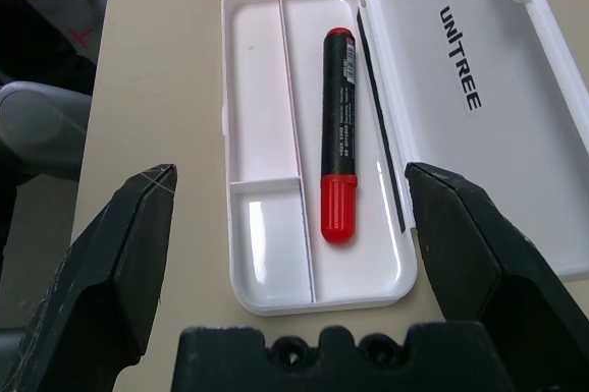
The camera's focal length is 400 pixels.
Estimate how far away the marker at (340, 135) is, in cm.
20.0
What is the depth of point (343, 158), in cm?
20.0
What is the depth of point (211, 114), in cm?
23.3
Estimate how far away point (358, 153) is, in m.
0.211
